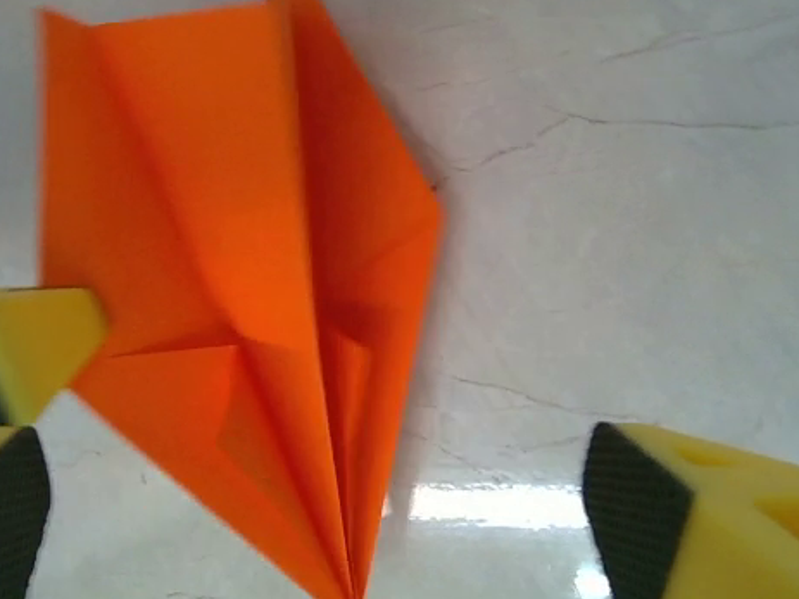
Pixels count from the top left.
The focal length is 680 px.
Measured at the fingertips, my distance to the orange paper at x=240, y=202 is 0.108m.
